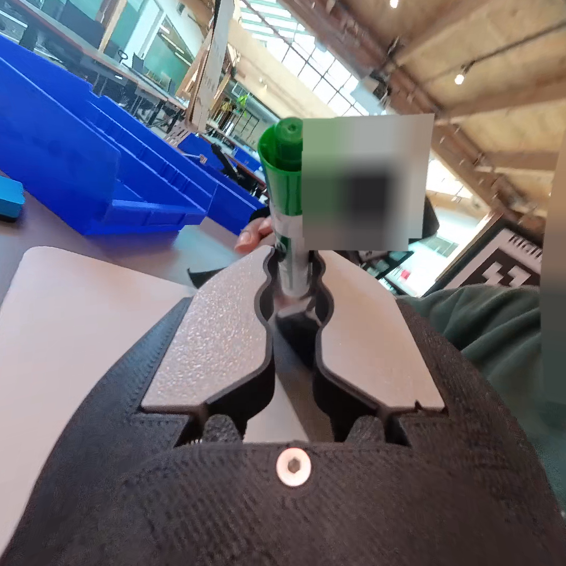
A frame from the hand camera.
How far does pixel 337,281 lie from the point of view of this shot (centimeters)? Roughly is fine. about 10cm
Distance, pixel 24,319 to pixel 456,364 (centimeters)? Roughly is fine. about 25cm
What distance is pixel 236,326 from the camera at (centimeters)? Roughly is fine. about 9cm
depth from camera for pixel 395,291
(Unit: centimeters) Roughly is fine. about 459cm
